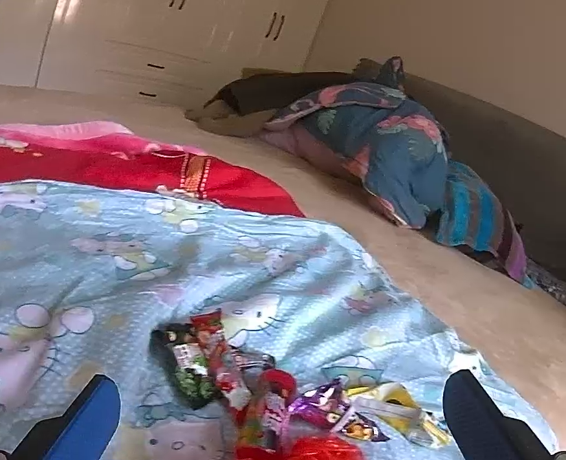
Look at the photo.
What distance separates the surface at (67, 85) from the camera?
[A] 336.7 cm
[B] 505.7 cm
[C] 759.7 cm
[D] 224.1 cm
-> D
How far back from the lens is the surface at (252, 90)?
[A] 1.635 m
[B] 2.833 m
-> A
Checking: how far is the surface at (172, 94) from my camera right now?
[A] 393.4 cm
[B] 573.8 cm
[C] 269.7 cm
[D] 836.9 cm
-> C
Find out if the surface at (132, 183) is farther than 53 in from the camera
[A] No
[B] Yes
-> A
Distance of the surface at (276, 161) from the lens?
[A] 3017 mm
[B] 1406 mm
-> B
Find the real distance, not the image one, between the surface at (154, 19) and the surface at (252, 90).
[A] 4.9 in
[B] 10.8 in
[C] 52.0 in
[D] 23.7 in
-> C
